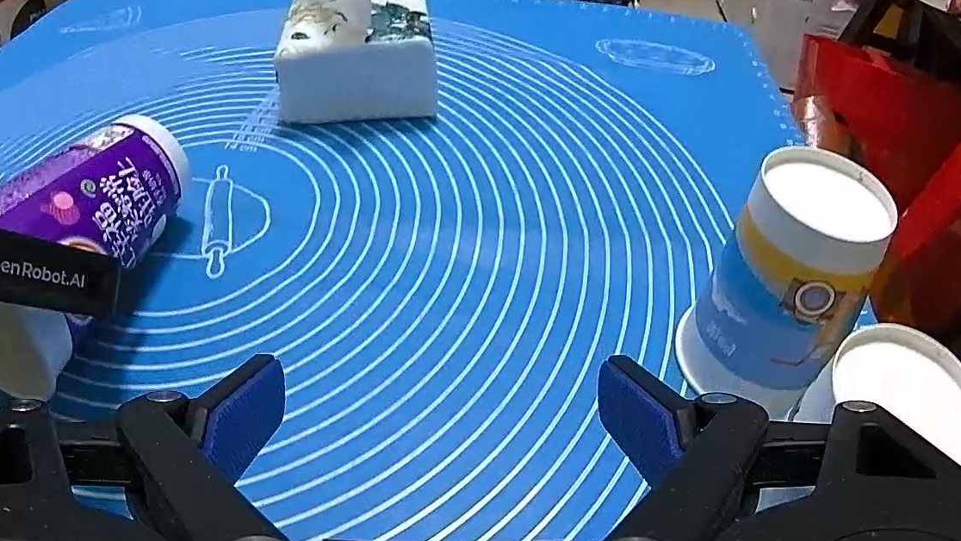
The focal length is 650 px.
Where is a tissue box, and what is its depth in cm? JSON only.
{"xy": [355, 54], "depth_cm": 34.1}
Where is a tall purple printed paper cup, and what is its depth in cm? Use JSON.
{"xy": [106, 194], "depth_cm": 23.2}
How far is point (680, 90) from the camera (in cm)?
41.2
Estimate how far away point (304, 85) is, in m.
0.349
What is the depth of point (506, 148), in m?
0.352
